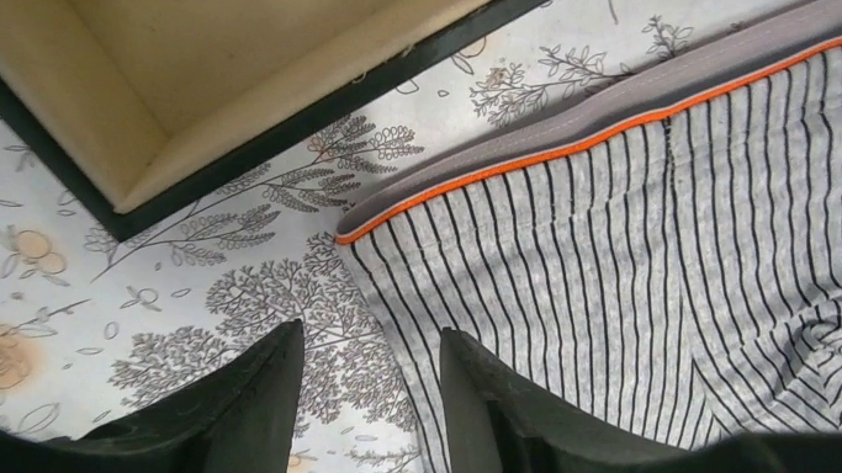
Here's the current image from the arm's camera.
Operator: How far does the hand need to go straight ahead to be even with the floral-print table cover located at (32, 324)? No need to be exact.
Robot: 2 cm
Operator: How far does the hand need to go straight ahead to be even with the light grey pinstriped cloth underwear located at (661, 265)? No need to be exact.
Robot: 5 cm
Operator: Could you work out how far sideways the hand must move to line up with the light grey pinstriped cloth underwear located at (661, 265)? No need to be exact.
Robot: 11 cm right
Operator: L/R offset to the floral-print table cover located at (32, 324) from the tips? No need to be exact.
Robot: 11 cm left
